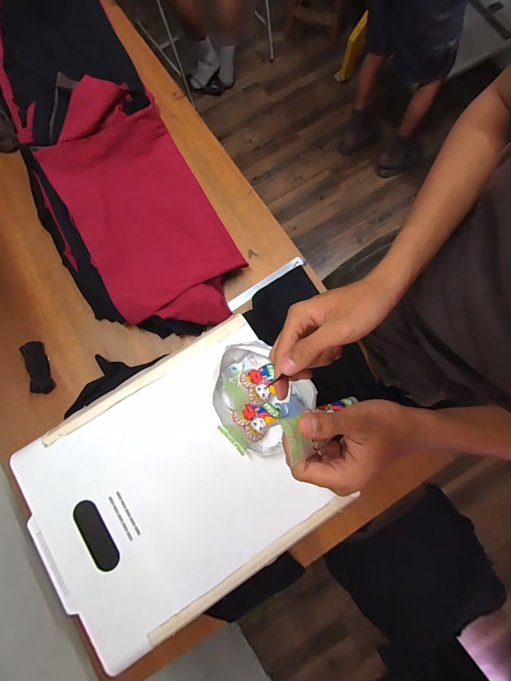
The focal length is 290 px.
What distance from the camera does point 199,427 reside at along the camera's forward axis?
55.4 cm

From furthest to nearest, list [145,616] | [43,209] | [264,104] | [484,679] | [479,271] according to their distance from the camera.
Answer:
[264,104] > [484,679] > [43,209] > [145,616] > [479,271]

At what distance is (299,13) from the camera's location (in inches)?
68.53

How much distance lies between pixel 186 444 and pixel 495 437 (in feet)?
1.499

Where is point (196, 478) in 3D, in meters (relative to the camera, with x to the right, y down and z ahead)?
(-0.107, 0.251, 0.529)

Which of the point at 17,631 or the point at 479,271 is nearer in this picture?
the point at 479,271

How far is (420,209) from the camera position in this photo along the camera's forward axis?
0.295m

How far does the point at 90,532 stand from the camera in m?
0.508

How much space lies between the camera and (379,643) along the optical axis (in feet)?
4.095

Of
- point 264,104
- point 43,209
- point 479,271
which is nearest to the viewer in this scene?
point 479,271

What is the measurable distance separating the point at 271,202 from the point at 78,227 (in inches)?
46.74

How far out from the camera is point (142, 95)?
2.535ft

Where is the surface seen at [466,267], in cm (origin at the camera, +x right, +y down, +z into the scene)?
(22.1, -7.6, 30.5)

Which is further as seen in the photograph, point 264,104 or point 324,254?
point 264,104

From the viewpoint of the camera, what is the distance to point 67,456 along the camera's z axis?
52.6 centimetres

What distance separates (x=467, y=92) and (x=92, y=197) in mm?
1953

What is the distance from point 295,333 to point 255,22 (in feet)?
7.659

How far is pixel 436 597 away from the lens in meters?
0.881

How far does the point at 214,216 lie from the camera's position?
783 mm

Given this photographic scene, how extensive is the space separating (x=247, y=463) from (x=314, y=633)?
1.299 metres

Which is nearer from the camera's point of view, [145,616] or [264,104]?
[145,616]

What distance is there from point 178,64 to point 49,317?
179.8 cm

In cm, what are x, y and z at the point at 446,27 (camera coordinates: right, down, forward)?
(68.5, -112.5, 104.6)
